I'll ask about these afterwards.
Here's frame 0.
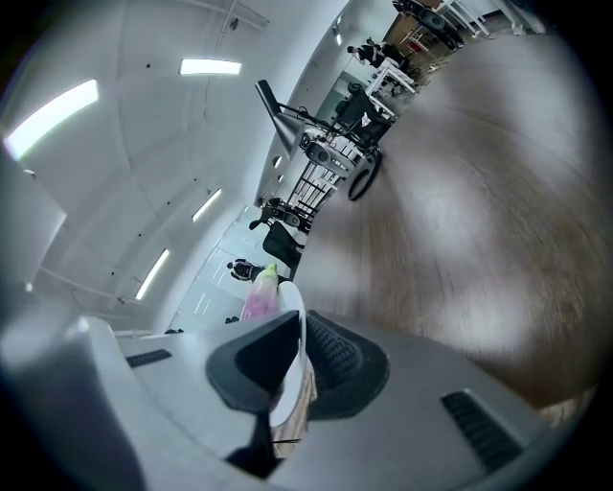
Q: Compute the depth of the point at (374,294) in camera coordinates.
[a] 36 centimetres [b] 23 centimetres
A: b
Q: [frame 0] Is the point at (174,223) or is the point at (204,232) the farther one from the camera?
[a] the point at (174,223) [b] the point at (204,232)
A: b
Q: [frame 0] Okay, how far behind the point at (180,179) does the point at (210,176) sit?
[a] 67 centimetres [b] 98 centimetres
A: b
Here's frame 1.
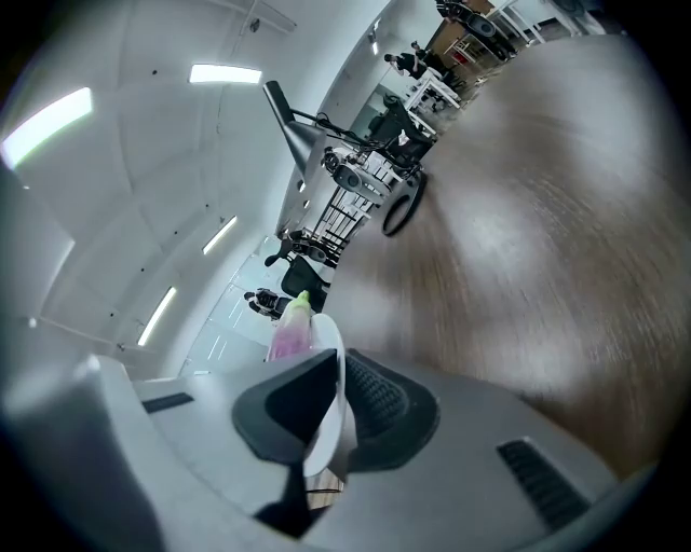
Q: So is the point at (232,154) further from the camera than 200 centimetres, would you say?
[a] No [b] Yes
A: b
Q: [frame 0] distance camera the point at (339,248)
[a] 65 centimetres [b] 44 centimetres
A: b
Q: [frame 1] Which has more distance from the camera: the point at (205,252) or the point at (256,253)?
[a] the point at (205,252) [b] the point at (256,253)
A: b
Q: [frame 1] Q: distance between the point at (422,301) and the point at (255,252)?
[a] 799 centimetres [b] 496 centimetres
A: b
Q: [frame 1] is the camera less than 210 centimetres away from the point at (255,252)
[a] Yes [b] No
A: b
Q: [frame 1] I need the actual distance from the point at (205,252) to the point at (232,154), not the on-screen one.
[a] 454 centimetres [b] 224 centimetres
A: b
